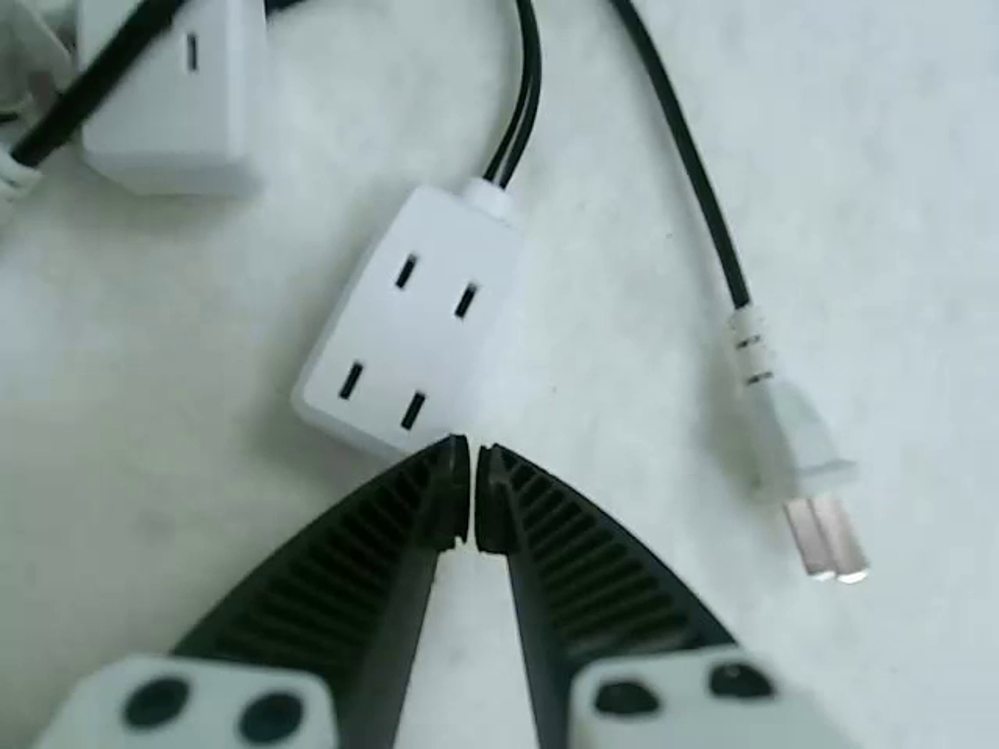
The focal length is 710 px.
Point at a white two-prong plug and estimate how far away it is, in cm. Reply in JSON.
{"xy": [803, 468], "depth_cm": 12.6}
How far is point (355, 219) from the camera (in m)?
0.15
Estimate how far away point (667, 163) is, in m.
0.15
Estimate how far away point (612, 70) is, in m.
0.16
